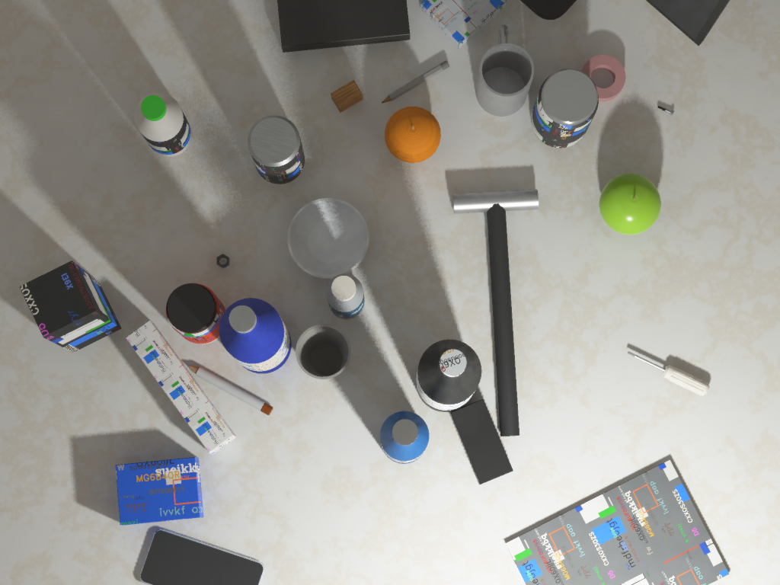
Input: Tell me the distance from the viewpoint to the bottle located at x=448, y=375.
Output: 1.93 meters
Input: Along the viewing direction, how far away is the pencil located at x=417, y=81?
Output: 2.27 meters
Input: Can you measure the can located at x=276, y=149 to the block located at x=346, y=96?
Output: 0.15 meters
